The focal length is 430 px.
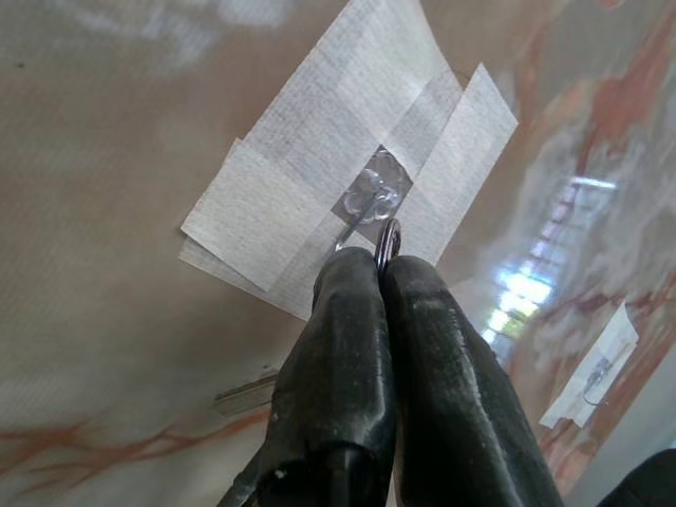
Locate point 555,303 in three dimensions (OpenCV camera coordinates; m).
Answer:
(0.125, 0.032, 0.243)

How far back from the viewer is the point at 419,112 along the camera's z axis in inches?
5.02

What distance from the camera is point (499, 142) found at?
15.3 cm

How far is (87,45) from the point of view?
0.254 feet

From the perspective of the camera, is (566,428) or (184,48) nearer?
(184,48)

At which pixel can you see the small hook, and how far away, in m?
[361,212], 0.130 m

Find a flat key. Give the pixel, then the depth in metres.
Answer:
[245, 395], 0.135 metres

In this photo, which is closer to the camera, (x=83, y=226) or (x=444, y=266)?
(x=83, y=226)

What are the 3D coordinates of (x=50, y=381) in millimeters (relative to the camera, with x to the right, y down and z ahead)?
(-66, 31, 98)

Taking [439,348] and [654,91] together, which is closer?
[439,348]

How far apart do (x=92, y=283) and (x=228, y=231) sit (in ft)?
0.107

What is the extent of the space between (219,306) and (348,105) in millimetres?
64

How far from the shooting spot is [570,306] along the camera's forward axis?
0.258 meters

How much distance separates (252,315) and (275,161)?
0.044 m

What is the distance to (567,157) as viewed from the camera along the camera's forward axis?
186 mm

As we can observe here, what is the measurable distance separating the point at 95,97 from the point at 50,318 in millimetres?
49

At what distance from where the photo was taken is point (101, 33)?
78 millimetres

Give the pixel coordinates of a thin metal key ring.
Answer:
[388,240]

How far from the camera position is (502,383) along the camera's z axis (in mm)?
61

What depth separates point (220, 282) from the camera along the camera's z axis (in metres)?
0.112
